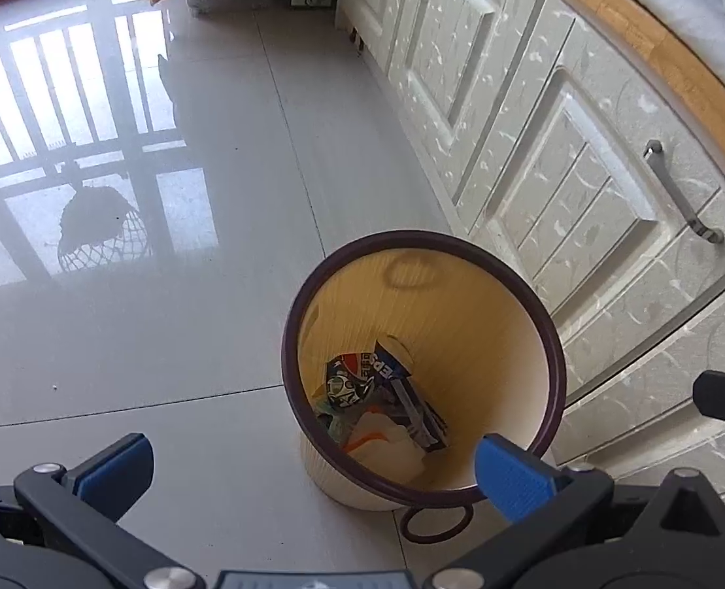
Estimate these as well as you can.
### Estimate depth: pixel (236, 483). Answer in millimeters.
approx. 553 mm

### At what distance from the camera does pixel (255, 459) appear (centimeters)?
approx. 57 cm

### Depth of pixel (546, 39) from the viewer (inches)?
approx. 18 in

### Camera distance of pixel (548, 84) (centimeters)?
approx. 48 cm

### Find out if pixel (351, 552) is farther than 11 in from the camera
yes

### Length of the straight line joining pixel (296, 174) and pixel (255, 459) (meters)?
approx. 0.49 m

